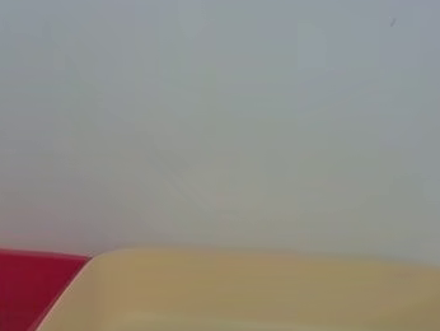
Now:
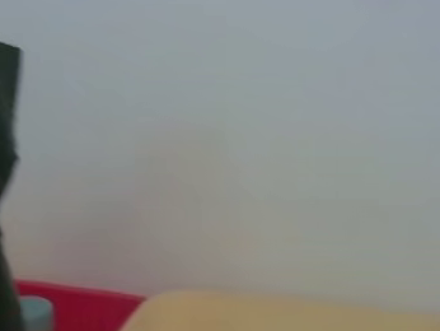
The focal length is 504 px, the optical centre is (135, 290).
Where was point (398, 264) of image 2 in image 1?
[345, 210]
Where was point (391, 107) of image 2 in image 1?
[333, 47]
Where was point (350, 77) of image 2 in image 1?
[291, 15]
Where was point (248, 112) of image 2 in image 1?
[189, 56]
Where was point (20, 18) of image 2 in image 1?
out of view
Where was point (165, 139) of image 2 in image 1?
[104, 88]
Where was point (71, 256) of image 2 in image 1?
[13, 218]
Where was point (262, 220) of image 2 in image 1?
[208, 171]
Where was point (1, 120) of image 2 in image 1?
moved
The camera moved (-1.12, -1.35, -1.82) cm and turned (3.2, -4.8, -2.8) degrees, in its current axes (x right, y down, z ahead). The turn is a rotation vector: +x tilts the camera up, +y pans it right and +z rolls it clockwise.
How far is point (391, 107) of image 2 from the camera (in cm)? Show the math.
Same point in image 1: (333, 47)
Lens distortion: small
Corrected for the turn = (333, 47) rotated by (-3.2, 4.8, 2.8) degrees = (389, 83)
Shift in y = 83 - 107 = -24 px
Pixels from centre = 83 - 290 = -207 px
Depth = (focal length * move down - pixels from centre * move ahead) / shift = (504 * (-1.35) - (-207) * (-1.82)) / (-24) = (-680.4 - 376.74) / (-24) = -1057.14 / (-24) = 44.0 cm
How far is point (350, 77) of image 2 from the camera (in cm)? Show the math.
Same point in image 1: (291, 15)
Lens distortion: small
Corrected for the turn = (291, 15) rotated by (-3.2, 4.8, 2.8) degrees = (346, 52)
Shift in y = 52 - 77 = -25 px
Pixels from centre = 52 - 290 = -238 px
Depth = (focal length * move down - pixels from centre * move ahead) / shift = (504 * (-1.35) - (-238) * (-1.82)) / (-25) = (-680.4 - 433.16) / (-25) = -1113.56 / (-25) = 44.5 cm
